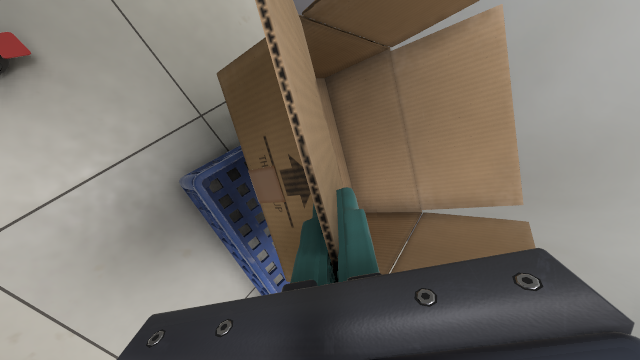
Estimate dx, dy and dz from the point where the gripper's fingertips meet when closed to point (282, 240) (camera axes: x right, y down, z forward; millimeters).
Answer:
(-63, 69, 175)

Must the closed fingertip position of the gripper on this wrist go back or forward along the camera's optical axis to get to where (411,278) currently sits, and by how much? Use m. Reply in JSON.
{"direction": "back", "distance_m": 0.094}

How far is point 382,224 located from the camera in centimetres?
44.6

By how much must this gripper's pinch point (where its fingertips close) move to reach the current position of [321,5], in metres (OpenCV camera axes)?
(-0.010, -0.167, 0.052)

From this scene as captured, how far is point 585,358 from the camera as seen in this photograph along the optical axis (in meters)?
0.036

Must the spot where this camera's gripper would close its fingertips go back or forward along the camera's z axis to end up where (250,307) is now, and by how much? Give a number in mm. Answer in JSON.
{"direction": "back", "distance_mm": 88}

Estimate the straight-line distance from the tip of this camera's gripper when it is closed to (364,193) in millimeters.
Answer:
372

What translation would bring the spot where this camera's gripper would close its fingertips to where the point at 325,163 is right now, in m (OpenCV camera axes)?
(-0.008, -0.024, -0.027)

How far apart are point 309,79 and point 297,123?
0.076 metres

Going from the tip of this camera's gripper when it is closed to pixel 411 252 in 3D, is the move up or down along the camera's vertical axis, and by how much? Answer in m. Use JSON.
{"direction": "down", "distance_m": 0.089}

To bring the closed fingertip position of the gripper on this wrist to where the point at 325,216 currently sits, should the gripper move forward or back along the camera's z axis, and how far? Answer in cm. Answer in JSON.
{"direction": "back", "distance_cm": 6.3}

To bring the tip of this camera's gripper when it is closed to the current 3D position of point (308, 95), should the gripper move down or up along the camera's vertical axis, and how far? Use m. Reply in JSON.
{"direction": "up", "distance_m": 0.060}

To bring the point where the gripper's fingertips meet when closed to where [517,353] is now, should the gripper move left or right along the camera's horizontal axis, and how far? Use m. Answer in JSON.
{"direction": "right", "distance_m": 0.022}

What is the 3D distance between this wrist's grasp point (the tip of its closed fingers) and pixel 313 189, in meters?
0.067

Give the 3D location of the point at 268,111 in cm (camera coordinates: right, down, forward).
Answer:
(-5.8, -7.8, 26.5)

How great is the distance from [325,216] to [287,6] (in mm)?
110

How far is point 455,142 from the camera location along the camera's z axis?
0.390m

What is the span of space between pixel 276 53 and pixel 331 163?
9.0cm

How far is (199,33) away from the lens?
51.3 centimetres

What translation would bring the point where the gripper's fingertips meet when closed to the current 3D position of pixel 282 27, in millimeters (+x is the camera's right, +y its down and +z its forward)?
(-26, -75, -60)
